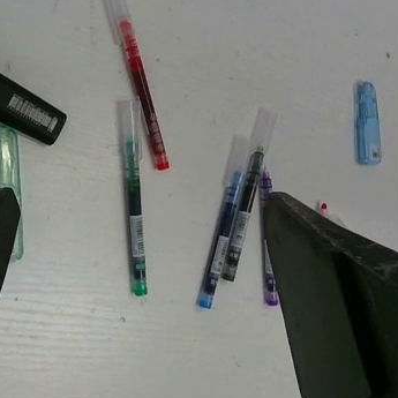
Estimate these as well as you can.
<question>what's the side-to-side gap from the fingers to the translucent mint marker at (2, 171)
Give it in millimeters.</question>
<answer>Approximately 88mm left.</answer>
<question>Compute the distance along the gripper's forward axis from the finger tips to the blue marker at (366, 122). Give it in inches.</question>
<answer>The blue marker at (366, 122): 9.0in.</answer>
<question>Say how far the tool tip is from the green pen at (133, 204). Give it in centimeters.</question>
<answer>I estimate 17.7cm.</answer>
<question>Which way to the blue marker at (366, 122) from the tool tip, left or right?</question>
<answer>Right, I think.</answer>
